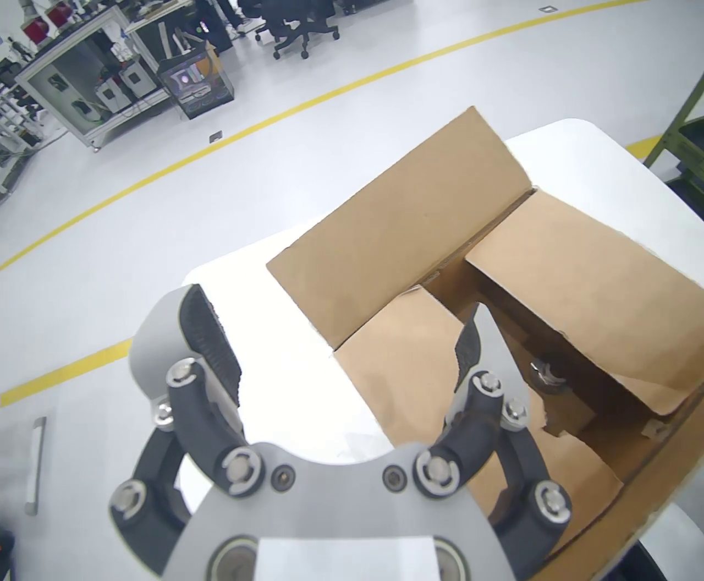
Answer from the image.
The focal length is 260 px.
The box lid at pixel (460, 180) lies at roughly 28 cm from the camera.
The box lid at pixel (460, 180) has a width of 12 cm.
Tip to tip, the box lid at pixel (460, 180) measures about 29 cm.
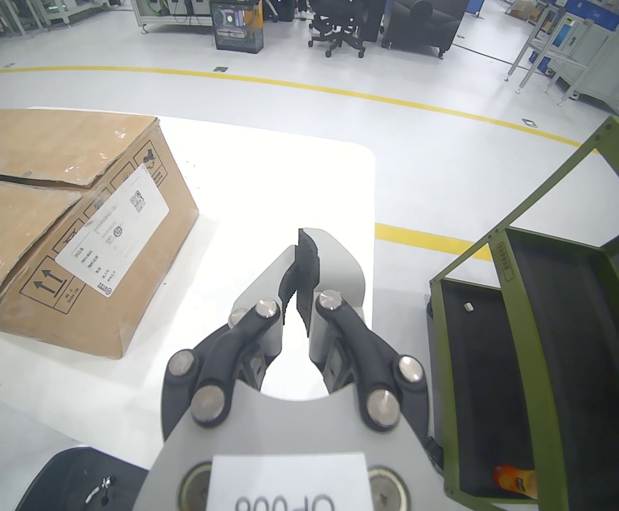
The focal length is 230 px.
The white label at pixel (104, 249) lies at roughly 24 cm from the camera.
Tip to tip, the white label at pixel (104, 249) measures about 13 cm.
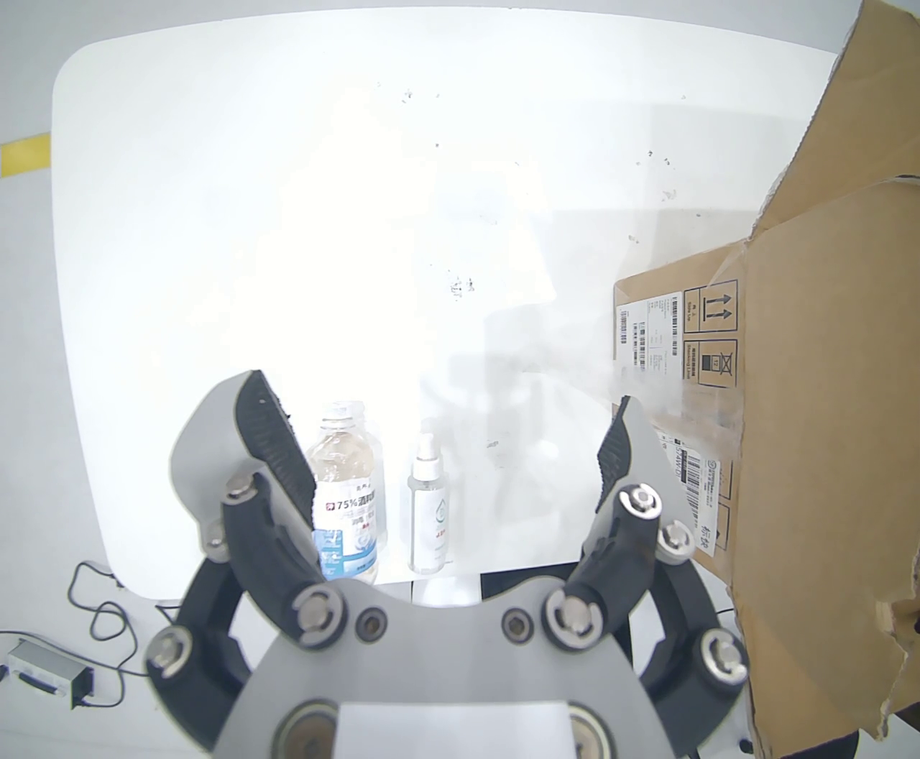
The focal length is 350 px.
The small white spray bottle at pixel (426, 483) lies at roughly 34 cm from the camera.
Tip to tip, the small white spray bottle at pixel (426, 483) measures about 14 cm.
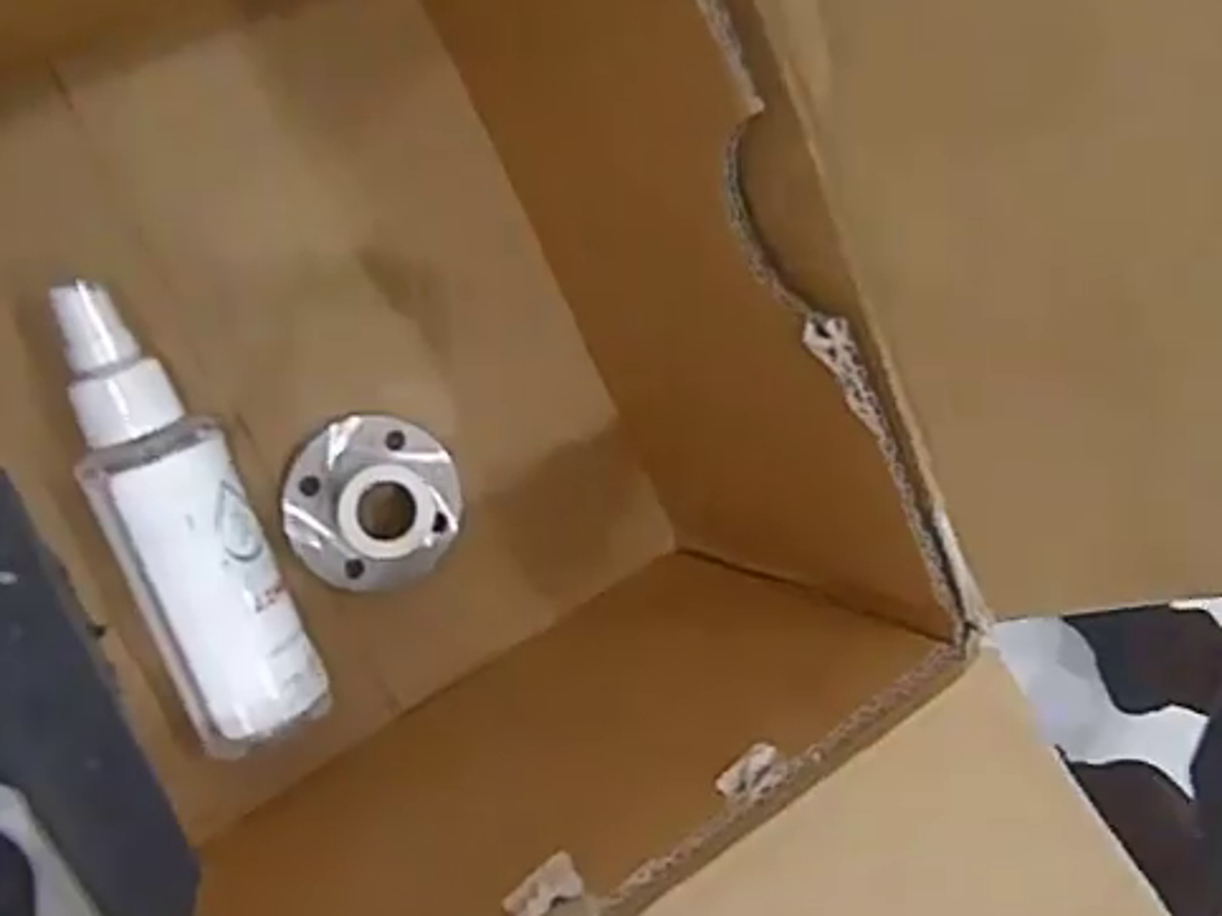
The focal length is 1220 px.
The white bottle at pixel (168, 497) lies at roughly 29 cm from the camera.
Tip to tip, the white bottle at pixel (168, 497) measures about 12 cm.
